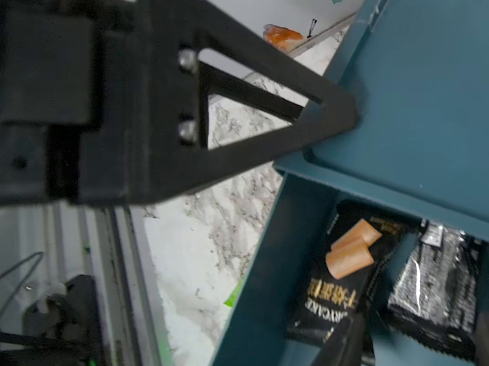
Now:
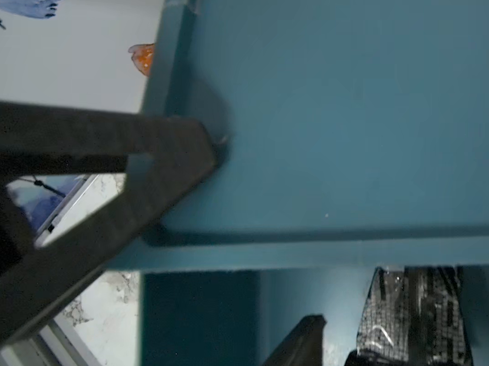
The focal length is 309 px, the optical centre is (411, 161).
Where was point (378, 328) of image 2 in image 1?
[408, 288]
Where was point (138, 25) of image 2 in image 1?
[281, 11]
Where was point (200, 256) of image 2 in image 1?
[333, 172]
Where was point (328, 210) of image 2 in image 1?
[418, 176]
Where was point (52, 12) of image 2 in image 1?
out of view
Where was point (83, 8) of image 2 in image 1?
out of view
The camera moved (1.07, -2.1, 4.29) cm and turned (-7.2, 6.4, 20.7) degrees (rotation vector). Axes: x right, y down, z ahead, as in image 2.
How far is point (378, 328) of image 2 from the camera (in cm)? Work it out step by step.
Match in image 1: (408, 288)
Lens distortion: small, but non-square pixels can throw off triangulation
Estimated depth ~ 12.4 cm
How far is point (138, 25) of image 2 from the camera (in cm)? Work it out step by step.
Match in image 1: (281, 11)
Lens distortion: small, but non-square pixels can throw off triangulation
Estimated depth ~ 39.9 cm
